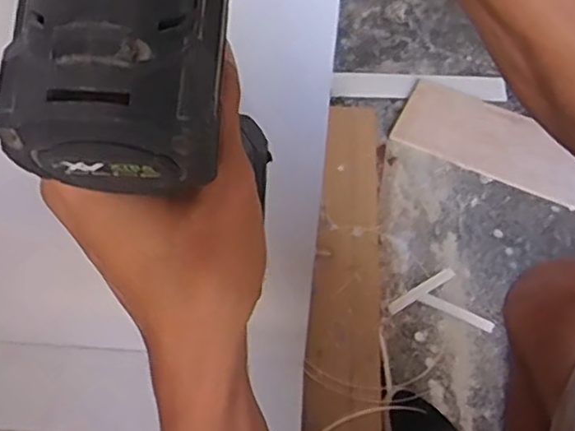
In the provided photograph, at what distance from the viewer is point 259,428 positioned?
29.1 cm

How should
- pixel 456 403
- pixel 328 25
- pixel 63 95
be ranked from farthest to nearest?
pixel 456 403 > pixel 328 25 > pixel 63 95

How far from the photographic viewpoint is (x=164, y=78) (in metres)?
0.18

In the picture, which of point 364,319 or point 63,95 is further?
point 364,319

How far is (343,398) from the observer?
86.7cm

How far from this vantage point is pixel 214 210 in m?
0.23

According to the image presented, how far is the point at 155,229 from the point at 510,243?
94.7 cm

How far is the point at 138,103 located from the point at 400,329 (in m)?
0.88

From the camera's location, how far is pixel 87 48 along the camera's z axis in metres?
0.17

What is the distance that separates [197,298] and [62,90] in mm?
95

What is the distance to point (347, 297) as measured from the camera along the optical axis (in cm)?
95.6

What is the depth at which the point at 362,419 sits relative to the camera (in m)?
0.85

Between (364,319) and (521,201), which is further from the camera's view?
(521,201)

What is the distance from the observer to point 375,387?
0.88m

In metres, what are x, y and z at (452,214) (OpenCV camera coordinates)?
(0.282, -0.002, 1.110)

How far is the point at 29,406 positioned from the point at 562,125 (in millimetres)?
679

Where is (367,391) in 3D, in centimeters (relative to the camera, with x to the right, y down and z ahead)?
(10.8, 23.8, 87.6)

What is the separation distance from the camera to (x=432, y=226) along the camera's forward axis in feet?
3.61

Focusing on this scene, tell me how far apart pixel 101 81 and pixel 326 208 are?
35.20 inches

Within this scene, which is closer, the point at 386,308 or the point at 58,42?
the point at 58,42

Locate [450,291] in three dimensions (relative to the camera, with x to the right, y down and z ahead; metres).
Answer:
(0.258, 0.121, 1.033)

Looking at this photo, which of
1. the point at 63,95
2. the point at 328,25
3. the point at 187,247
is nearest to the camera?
the point at 63,95

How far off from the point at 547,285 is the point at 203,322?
370 mm
